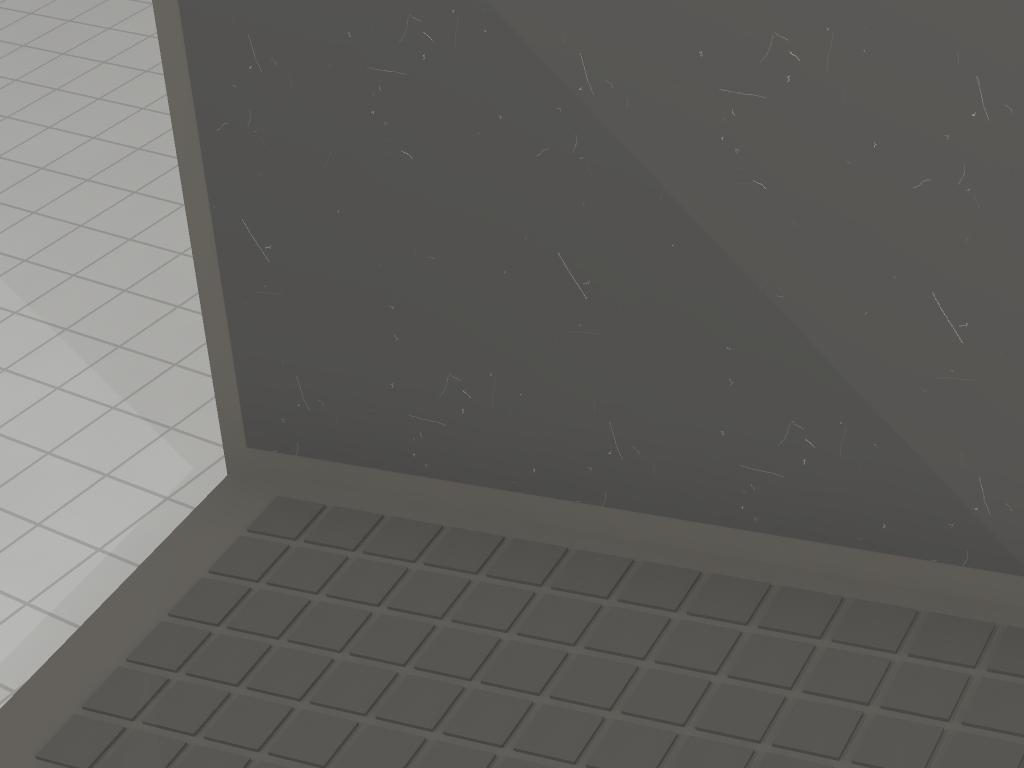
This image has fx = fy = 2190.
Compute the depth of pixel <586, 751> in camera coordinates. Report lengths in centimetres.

Around 50.3 centimeters

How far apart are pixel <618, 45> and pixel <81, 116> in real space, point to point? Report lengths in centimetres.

Around 43.6 centimeters

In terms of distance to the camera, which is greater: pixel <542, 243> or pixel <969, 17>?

Pixel <542, 243>

